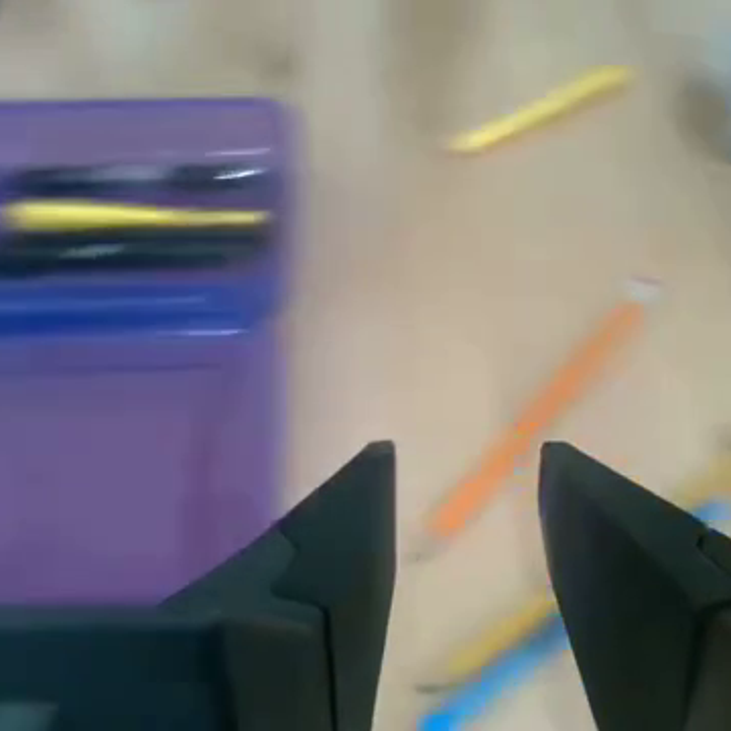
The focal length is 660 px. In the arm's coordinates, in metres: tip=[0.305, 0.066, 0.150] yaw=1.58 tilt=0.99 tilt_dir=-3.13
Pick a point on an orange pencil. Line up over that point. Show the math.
Orange pencil: at (571, 382)
Where the gripper would land: (451, 673)
Gap right in the picture ~ 0.058 m
Gap up in the picture ~ 0.121 m
Picture right, in the arm's axes = (cos(yaw), sin(yaw)) = (cos(1.58), sin(1.58)) = (-0.009, 1.000)
Picture up, in the arm's axes = (-sin(yaw), cos(yaw)) = (-1.000, -0.009)
Move = gap right * picture right + gap up * picture up = 0.058 * (-0.009, 1.000) + 0.121 * (-1.000, -0.009) = (-0.122, 0.057) m
New position = tip + move = (0.305, 0.066) + (-0.122, 0.057) = (0.183, 0.123) m
Length of the move = sqrt((-0.122)**2 + 0.057**2) = 0.135 m
Lined up already (within 0.02 m)? 0.135 >= 0.02, so no
